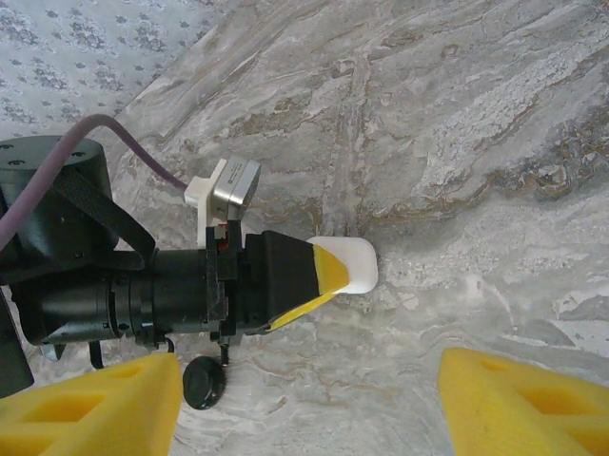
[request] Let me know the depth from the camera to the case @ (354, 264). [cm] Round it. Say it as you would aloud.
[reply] twenty-eight centimetres
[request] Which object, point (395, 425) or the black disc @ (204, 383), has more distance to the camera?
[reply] the black disc @ (204, 383)
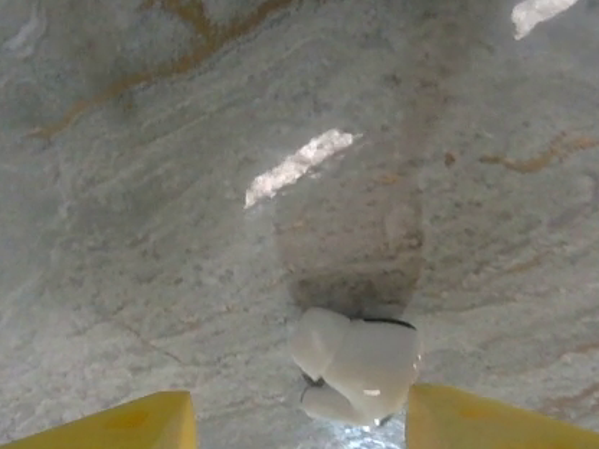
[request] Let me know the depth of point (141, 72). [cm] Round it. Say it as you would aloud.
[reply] seven centimetres
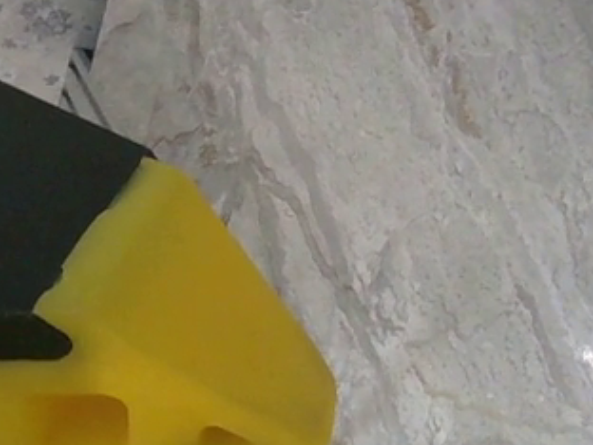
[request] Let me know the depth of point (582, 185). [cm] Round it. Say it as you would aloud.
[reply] twenty-five centimetres
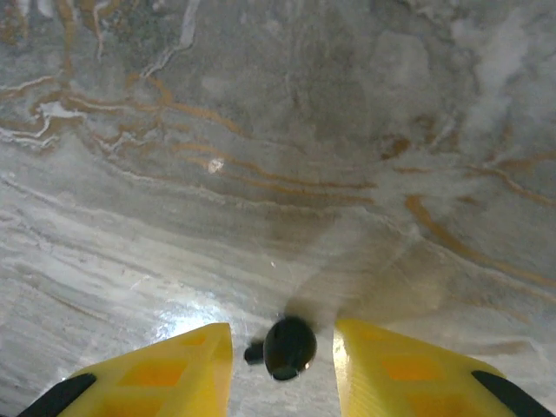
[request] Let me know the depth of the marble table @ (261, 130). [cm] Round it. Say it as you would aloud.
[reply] six centimetres
